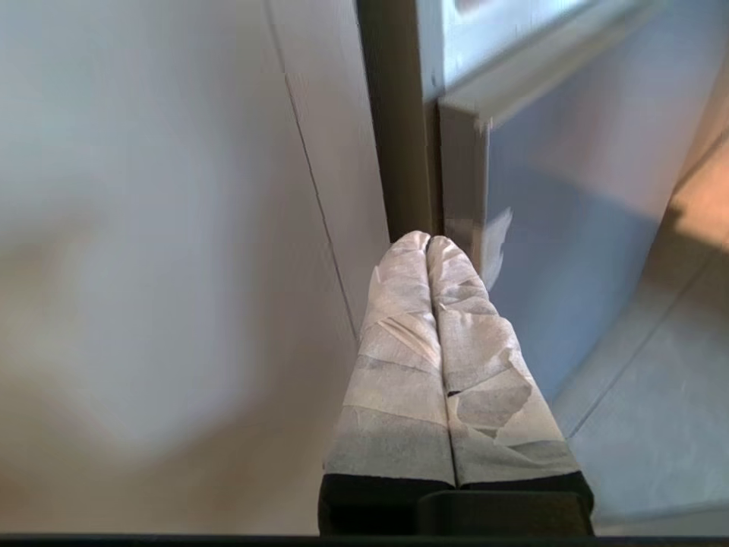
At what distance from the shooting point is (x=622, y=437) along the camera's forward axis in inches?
36.94

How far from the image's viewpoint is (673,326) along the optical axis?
1084 mm

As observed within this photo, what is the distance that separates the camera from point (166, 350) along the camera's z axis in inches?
12.67

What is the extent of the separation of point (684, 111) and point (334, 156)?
1.997 ft

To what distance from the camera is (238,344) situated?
370mm

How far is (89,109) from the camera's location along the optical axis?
0.740 ft

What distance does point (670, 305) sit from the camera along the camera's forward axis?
1.120 m

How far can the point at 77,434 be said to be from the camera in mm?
302

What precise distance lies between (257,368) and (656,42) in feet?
1.647

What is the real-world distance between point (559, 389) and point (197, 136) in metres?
0.933

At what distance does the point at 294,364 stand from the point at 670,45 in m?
0.517

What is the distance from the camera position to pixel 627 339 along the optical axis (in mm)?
1077

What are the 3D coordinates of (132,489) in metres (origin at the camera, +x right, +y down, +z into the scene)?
(-0.168, 0.156, 0.359)

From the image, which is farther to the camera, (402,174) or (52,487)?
(402,174)

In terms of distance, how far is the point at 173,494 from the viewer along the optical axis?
394 millimetres

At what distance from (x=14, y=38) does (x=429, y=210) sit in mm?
304

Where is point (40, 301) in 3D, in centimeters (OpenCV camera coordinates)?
(-16.1, 1.4, 25.0)

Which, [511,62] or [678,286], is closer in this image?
[511,62]

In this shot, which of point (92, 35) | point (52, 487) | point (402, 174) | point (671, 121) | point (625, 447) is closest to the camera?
point (92, 35)

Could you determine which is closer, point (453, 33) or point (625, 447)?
point (453, 33)

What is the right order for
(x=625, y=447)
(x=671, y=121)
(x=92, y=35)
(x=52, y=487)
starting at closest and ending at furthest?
(x=92, y=35)
(x=52, y=487)
(x=671, y=121)
(x=625, y=447)

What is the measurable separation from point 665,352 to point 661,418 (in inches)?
6.47

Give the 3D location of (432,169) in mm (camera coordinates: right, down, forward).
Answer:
(56, -86, 407)
